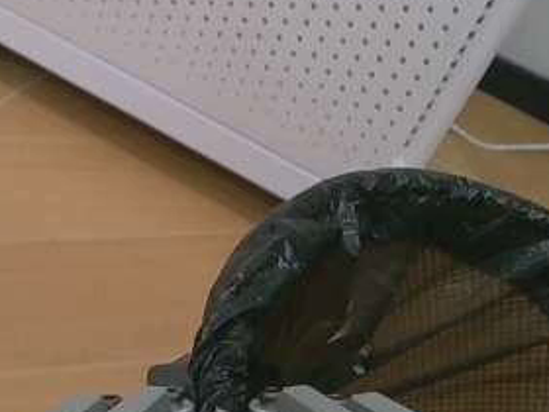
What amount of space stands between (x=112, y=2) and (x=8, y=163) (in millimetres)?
190

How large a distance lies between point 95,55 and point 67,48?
0.032 m

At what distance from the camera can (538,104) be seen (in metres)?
1.155

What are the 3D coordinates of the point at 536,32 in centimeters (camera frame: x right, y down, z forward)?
(35.7, -24.0, 112.1)

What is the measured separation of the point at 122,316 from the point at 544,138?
717 millimetres

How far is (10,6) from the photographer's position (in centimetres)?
75.8

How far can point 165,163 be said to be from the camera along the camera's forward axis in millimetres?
829

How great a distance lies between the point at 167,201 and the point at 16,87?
0.223 meters

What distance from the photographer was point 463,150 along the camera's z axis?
3.461 ft

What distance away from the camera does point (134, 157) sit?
32.16 inches

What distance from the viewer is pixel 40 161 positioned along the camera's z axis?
76.5 centimetres

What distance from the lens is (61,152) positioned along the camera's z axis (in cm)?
78.6

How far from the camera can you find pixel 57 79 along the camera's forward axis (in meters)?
0.869

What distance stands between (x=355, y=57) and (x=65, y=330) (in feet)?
1.091

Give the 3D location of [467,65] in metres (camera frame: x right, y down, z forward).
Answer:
(0.152, -0.112, 0.641)

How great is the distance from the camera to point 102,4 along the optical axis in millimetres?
716

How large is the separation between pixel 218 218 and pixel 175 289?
113 millimetres

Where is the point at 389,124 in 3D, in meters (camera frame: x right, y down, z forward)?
(0.096, -0.070, 0.680)
